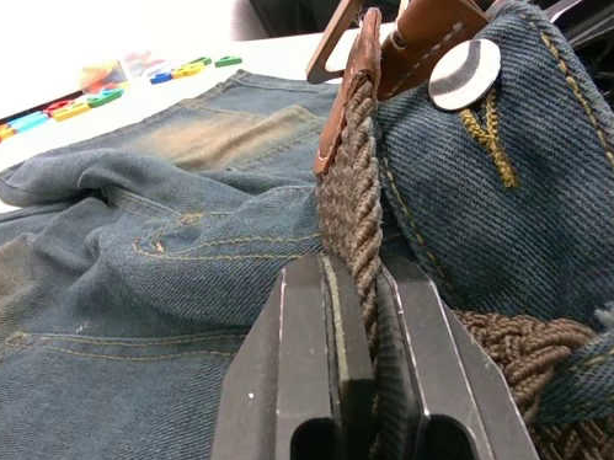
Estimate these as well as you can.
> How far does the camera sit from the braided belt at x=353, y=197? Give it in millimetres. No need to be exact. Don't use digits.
ninety-two millimetres
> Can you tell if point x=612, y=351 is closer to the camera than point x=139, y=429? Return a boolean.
true
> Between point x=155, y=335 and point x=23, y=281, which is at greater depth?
point x=23, y=281
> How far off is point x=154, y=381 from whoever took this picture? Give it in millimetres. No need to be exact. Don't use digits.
one hundred seventy-one millimetres
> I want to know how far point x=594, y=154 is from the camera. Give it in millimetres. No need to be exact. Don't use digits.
eighty millimetres
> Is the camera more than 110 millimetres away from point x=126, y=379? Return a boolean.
true
